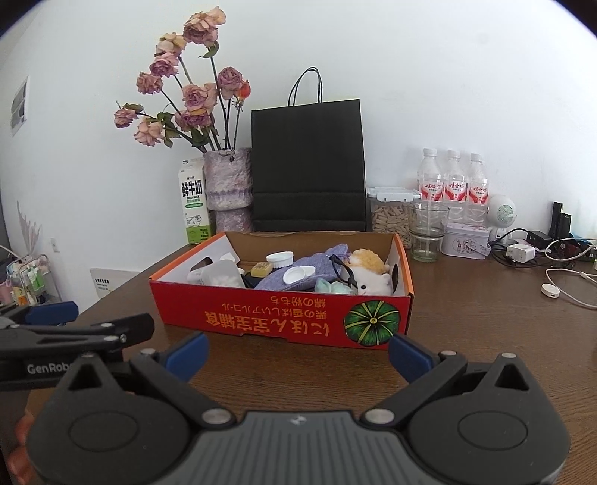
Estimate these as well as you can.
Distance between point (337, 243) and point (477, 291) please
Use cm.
25.9 cm

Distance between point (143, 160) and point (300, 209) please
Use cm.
61.5 cm

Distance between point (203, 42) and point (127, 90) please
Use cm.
60.0 cm

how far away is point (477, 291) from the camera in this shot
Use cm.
38.8 cm

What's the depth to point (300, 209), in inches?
24.1 in

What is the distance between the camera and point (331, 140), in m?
0.536 m

